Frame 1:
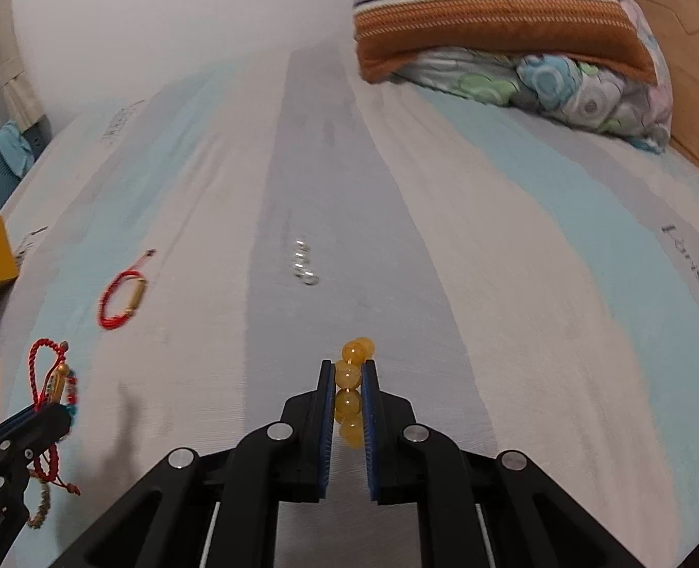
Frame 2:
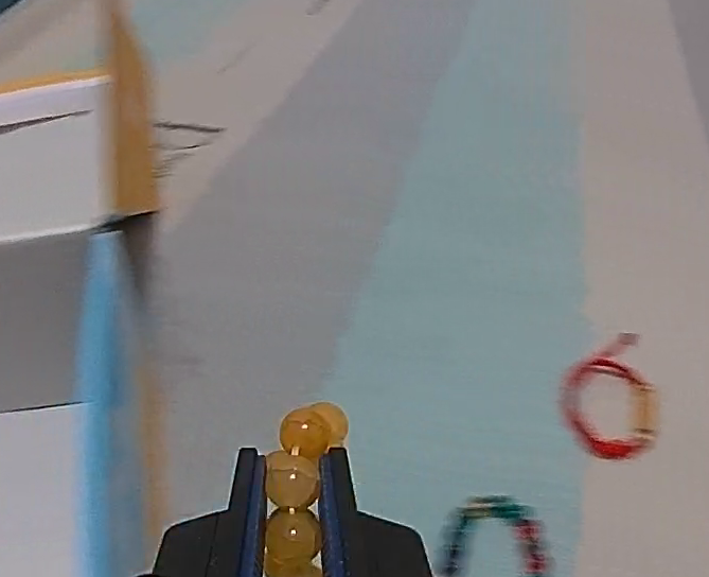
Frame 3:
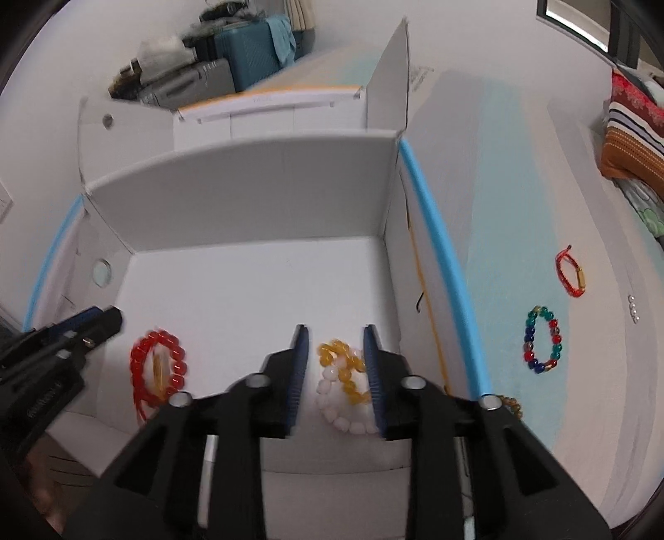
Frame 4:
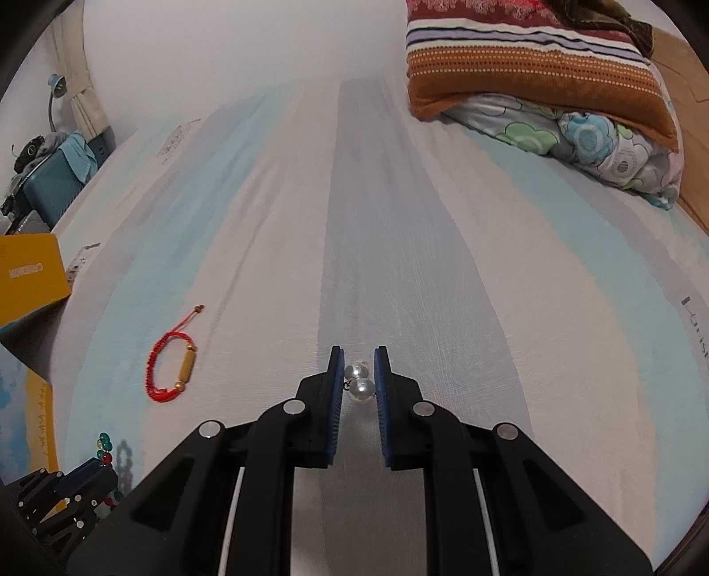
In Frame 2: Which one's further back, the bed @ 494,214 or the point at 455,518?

The bed @ 494,214.

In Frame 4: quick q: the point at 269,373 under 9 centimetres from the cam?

No.

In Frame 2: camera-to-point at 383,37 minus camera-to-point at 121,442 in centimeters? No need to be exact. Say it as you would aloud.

Fifty-three centimetres.

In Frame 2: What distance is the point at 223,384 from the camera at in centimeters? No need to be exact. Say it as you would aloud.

Thirty-seven centimetres.

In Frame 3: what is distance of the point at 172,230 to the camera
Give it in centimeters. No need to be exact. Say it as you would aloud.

Twenty-four centimetres.

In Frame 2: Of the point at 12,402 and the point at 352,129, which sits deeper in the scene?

The point at 352,129.

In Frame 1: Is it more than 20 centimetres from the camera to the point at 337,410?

No.

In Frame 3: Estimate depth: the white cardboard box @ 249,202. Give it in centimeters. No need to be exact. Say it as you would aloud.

Twenty-two centimetres.

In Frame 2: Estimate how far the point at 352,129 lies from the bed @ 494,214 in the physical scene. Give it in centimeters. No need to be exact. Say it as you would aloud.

Seventeen centimetres.

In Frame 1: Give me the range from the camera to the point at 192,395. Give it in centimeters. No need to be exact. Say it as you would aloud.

Nineteen centimetres.

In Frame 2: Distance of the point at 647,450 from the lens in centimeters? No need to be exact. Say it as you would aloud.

Thirty-three centimetres.

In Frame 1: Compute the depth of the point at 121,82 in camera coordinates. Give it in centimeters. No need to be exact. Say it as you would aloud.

Seventy-six centimetres.

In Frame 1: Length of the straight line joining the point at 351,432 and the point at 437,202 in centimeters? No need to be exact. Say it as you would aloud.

Twenty-six centimetres.

